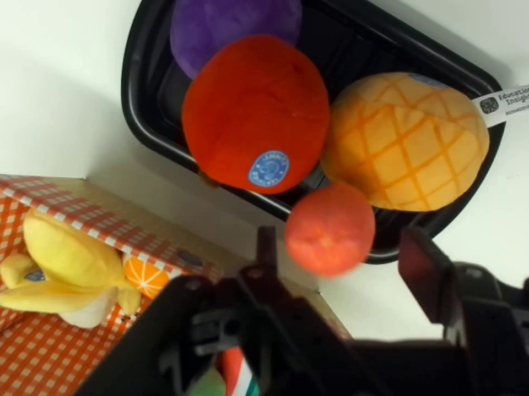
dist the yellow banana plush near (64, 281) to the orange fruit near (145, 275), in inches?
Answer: 2.1 inches.
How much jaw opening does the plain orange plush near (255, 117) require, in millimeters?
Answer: 72 millimeters.
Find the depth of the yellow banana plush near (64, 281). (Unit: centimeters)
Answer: 28.1 centimeters.
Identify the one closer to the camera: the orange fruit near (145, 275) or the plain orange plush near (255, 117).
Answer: The plain orange plush.
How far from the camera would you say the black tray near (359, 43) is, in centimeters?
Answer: 27.5 centimeters.
